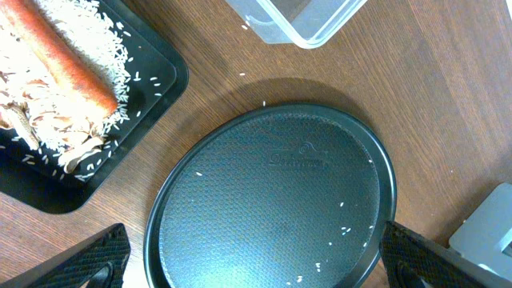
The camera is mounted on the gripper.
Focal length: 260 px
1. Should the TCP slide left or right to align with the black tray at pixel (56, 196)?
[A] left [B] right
[A] left
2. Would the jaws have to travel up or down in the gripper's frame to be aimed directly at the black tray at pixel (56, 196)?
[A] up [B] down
[B] down
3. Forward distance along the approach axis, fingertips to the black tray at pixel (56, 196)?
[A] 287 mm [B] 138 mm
[B] 138 mm
